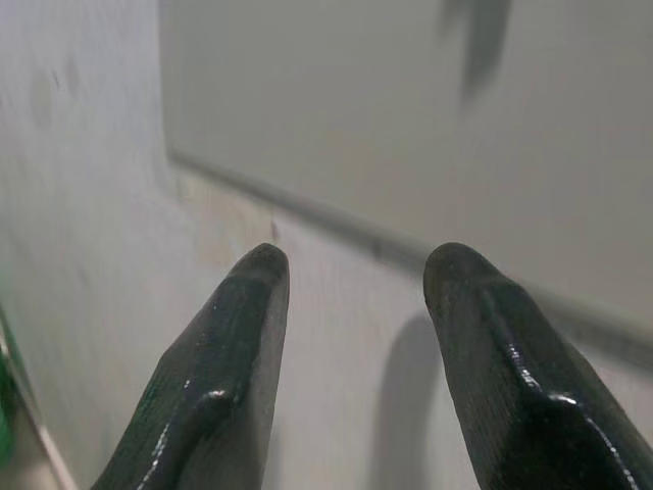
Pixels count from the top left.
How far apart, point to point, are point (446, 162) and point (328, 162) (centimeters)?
about 4.2cm
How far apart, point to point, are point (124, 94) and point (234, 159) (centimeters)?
about 11.0cm
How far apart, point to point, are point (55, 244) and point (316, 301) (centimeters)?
about 43.3cm
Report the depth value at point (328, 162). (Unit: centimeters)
about 13.2cm
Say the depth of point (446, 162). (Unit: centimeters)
about 10.3cm
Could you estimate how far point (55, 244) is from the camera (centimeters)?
about 46.3cm
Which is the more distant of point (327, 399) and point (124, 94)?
point (124, 94)
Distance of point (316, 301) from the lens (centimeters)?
about 15.5cm
